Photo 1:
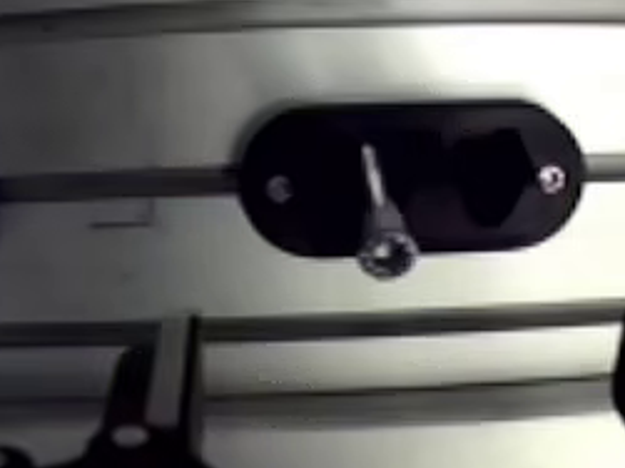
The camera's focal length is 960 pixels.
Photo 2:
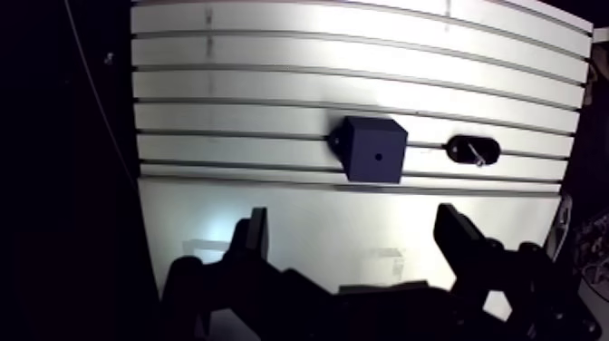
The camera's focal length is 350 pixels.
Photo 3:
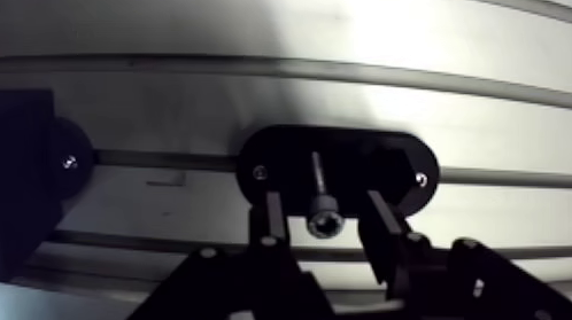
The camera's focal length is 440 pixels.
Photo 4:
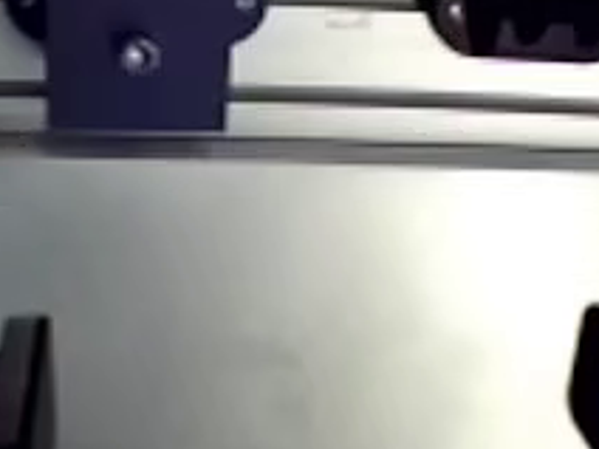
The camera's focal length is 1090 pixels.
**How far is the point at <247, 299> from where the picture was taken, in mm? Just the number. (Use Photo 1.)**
302

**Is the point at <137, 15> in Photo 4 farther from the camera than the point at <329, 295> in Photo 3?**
Yes

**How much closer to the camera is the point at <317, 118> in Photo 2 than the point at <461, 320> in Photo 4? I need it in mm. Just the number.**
90

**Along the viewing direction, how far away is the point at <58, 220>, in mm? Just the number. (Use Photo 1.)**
290

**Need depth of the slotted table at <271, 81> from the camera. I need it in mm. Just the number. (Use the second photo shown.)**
481

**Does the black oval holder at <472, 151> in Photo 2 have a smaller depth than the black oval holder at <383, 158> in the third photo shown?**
No

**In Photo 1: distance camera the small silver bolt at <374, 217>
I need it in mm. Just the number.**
245

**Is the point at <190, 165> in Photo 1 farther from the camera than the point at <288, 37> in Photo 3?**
Yes

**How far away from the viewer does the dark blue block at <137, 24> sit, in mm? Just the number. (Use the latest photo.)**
422

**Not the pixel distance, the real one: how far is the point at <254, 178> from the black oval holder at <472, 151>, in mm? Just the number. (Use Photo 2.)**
351

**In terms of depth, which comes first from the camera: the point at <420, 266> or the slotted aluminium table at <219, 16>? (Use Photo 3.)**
point at <420, 266>

